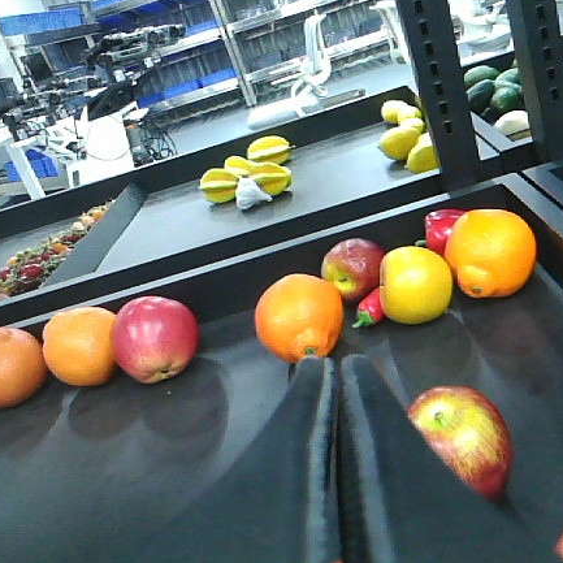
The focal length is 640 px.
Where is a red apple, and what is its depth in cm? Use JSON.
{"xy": [154, 328], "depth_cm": 70.7}
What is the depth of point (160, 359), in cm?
70.8
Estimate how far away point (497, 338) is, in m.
0.622
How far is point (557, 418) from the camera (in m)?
0.501
